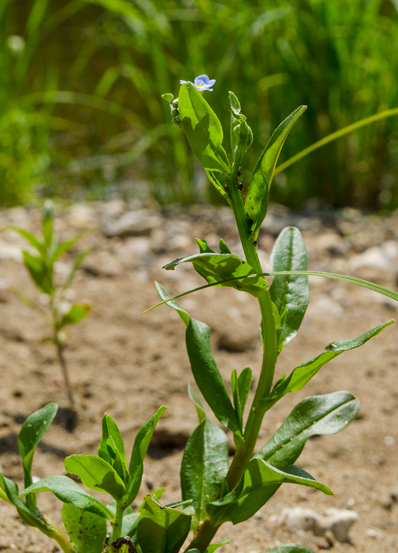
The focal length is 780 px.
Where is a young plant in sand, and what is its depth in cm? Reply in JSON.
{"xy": [51, 287], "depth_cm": 28.7}
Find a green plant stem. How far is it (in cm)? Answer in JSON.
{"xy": [64, 370], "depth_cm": 29.0}
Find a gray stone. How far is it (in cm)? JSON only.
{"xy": [320, 521], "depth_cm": 23.9}
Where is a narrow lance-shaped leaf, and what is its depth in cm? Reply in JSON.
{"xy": [205, 366], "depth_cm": 20.1}
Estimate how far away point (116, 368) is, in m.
0.32
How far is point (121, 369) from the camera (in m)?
0.32
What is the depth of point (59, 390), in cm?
30.1
